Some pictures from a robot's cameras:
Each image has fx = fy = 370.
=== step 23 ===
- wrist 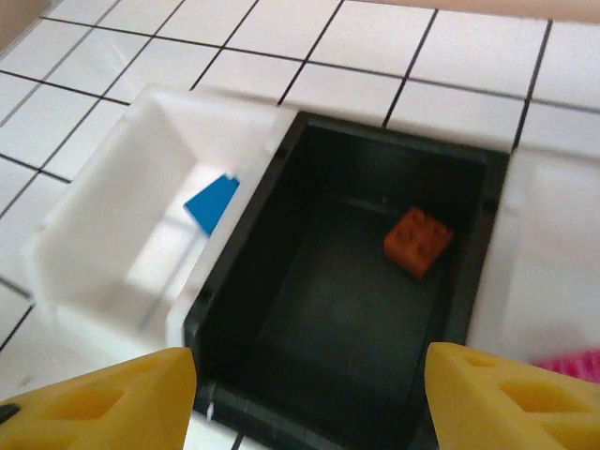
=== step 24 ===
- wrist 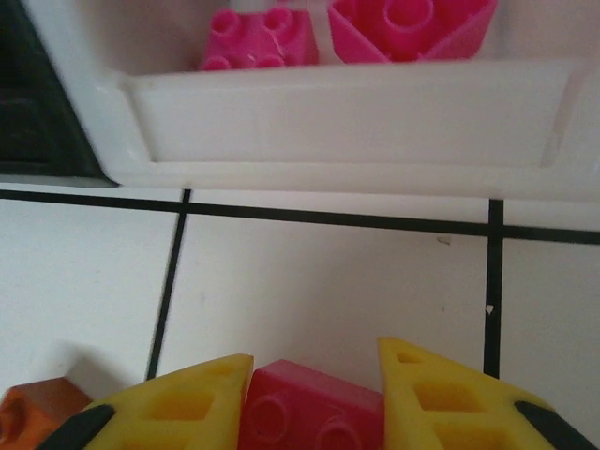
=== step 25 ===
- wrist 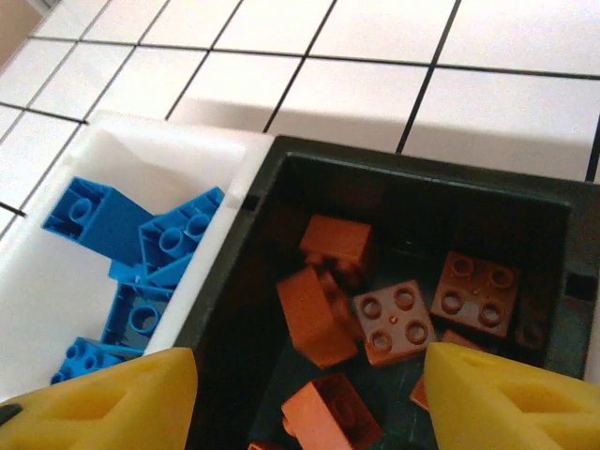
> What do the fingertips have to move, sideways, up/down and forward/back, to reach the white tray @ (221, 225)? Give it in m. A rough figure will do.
left 0.03, up 0.01, forward 0.07
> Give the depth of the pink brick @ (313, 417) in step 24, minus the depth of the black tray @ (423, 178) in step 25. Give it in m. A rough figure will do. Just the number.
-0.05
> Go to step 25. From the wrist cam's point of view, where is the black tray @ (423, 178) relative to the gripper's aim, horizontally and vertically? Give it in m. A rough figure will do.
right 0.04, up 0.03
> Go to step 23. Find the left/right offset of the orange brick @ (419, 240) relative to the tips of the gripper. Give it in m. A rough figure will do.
right 0.07
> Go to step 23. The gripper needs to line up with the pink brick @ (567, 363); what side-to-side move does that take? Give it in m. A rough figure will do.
right 0.14
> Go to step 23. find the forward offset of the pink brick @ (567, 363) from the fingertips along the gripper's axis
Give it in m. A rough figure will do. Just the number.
0.07
